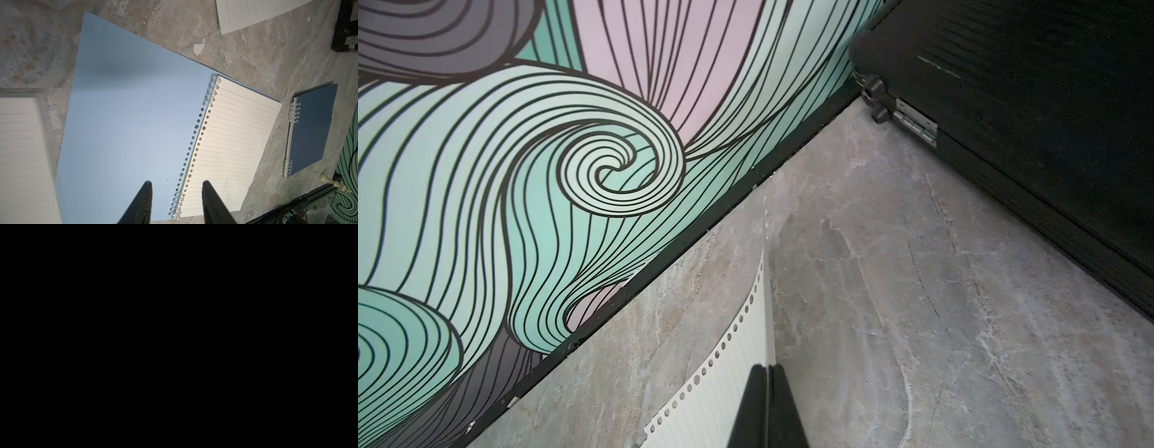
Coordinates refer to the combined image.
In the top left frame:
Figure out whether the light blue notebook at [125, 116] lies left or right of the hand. left
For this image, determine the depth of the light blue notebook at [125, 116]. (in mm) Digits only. 174
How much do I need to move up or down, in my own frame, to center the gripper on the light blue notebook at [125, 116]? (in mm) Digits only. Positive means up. 6
